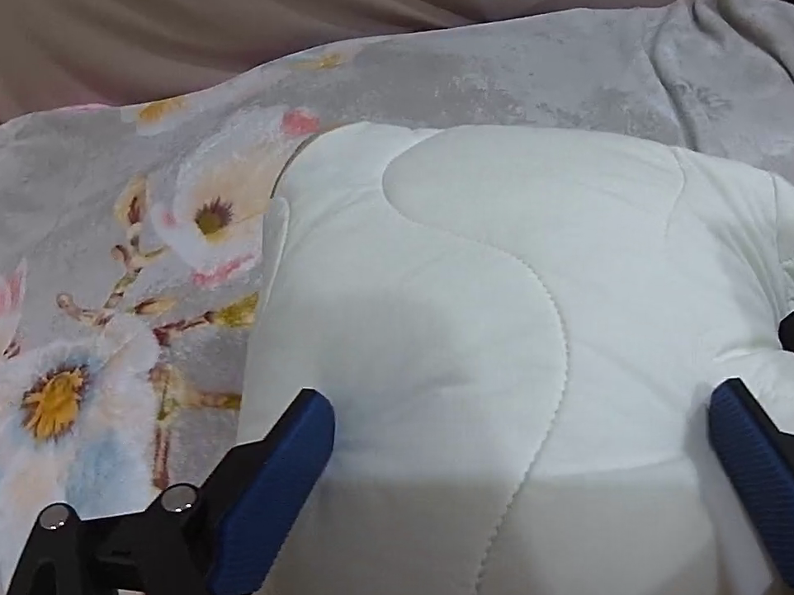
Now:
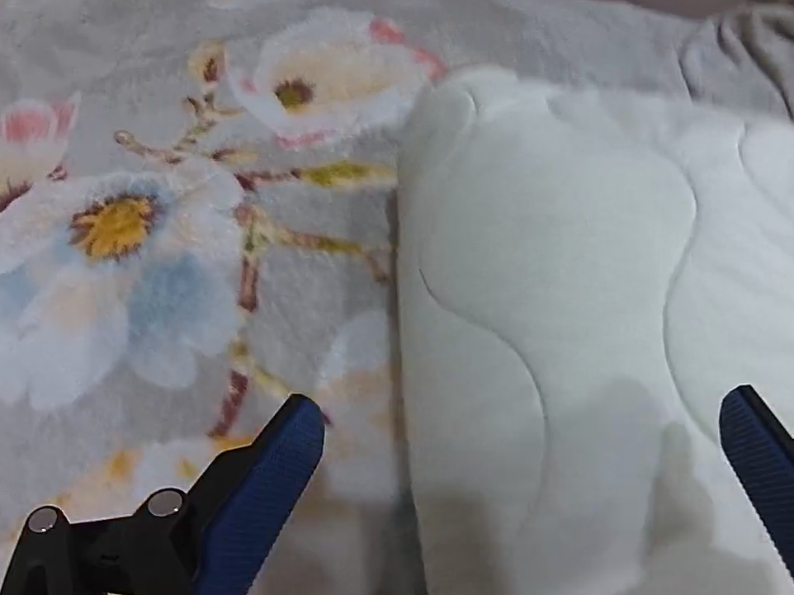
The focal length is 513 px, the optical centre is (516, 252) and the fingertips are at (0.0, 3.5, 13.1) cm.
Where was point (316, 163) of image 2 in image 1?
[229, 300]
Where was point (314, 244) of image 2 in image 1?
[221, 404]
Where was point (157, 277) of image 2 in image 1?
[86, 458]
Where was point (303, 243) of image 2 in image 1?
[211, 404]
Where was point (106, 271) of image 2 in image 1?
[48, 452]
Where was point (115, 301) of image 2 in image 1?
[56, 485]
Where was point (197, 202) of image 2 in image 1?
[119, 368]
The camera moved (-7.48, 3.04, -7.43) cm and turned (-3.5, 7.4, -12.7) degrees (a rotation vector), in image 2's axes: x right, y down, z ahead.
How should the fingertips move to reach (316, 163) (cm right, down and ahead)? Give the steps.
In image 1: (229, 300)
Lens distortion: too large to triangulate
Depth ~ 33.0 cm
Right of the camera ~ -13.7 cm
Down from the camera ~ -6.1 cm
From the fingertips = (right, down, depth) - fingertips = (-13.7, -6.1, 33.0) - (0.0, 3.5, 13.1) = (-13.7, -9.6, 19.9) cm
Between the fingers? no
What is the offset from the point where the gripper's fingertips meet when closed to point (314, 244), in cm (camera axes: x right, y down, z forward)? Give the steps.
In image 1: (221, 404)
Lens distortion: too large to triangulate
Depth ~ 27.9 cm
Right of the camera ~ -11.6 cm
Down from the camera ~ -0.4 cm
From the fingertips = (right, down, depth) - fingertips = (-11.6, -0.4, 27.9) - (0.0, 3.5, 13.1) = (-11.6, -3.9, 14.8) cm
Between the fingers? no
